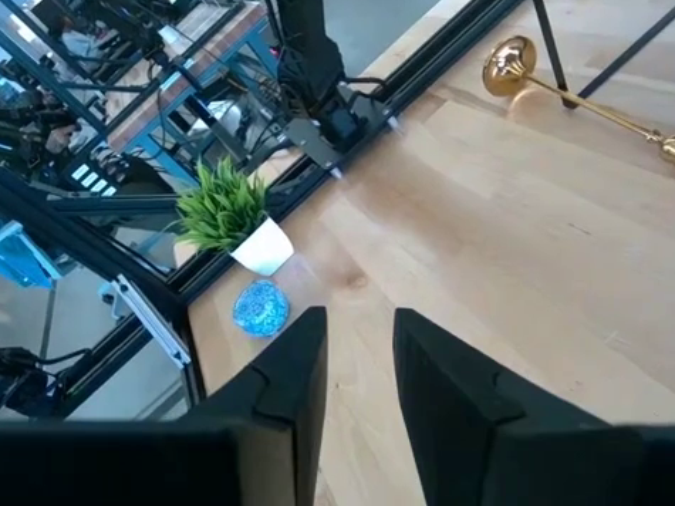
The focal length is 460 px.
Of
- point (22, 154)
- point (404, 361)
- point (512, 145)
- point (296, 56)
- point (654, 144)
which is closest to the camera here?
point (404, 361)

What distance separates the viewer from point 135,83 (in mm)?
1819

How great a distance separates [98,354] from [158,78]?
1.356m

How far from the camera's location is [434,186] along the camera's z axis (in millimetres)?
533

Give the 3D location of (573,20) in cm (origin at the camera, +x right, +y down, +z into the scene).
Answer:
(28.9, -28.5, 56.9)

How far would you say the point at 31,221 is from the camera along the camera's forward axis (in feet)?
1.758

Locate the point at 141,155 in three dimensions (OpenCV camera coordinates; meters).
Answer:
(-0.810, -0.402, 1.870)

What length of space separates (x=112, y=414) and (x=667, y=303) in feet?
7.700

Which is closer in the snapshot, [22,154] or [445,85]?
[445,85]

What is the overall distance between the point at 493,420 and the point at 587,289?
347 mm

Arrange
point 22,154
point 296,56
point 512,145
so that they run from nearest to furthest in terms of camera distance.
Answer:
point 512,145 → point 296,56 → point 22,154

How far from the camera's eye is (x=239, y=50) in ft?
5.798

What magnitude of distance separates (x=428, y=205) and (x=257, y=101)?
102.97 inches

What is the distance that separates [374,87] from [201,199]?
0.337m

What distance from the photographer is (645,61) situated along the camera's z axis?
0.465 m

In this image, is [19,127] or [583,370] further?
[19,127]

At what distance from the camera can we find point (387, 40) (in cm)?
278.0

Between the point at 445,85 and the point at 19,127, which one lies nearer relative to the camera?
the point at 445,85

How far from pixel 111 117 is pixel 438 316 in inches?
70.28

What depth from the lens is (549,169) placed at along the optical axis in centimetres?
45.4

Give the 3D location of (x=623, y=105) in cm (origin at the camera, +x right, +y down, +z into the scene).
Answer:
(27.5, -14.2, 45.0)

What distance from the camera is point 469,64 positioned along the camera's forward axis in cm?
63.9

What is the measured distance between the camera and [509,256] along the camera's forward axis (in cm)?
42.0
